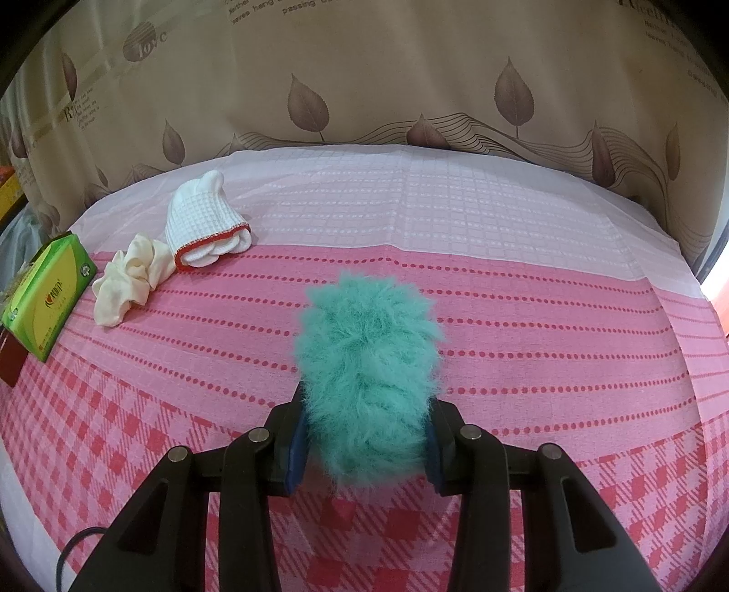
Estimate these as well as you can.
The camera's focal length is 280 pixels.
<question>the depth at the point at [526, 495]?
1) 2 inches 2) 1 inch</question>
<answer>1)</answer>
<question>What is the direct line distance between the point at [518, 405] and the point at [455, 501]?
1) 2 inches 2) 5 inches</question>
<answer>1)</answer>
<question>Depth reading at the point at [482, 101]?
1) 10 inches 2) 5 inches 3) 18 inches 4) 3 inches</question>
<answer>1)</answer>
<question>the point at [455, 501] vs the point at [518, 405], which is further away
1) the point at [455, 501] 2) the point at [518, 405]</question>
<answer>2)</answer>
